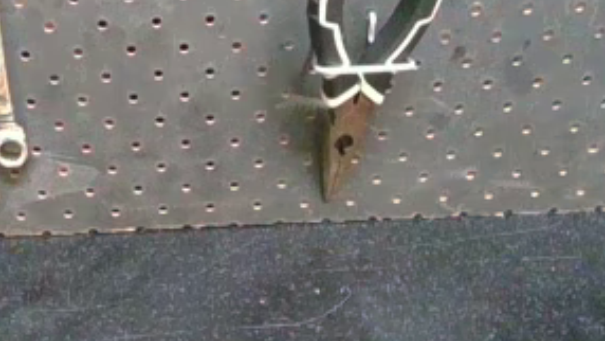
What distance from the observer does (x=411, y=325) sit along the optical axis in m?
0.33

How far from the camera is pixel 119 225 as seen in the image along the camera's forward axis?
370mm

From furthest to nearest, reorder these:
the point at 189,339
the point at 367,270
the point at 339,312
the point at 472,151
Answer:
the point at 472,151
the point at 367,270
the point at 339,312
the point at 189,339

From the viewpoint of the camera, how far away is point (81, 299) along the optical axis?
1.058 ft

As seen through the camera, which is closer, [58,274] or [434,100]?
[58,274]

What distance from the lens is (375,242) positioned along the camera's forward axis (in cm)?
38.6

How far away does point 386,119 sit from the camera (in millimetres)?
375

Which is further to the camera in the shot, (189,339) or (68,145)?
(68,145)

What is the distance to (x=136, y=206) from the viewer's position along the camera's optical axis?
367 mm

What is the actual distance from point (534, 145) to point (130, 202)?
219mm

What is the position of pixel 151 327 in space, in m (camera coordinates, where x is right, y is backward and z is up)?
(-0.070, -0.313, -0.073)

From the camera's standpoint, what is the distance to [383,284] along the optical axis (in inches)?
13.99

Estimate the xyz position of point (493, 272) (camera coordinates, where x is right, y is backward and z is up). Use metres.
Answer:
(0.092, -0.373, -0.051)

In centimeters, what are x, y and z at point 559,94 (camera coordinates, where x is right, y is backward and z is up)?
(12.8, -39.0, 3.9)

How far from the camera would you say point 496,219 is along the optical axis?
41.5 cm

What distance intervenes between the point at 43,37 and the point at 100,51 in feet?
0.09

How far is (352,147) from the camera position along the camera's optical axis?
37.1 centimetres

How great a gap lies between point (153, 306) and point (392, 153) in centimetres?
15.2

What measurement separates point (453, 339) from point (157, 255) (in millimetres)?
148

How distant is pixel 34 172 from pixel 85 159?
0.093ft

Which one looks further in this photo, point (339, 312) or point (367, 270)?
point (367, 270)

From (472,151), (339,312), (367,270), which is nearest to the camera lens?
(339,312)

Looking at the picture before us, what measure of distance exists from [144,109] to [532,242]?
217 mm
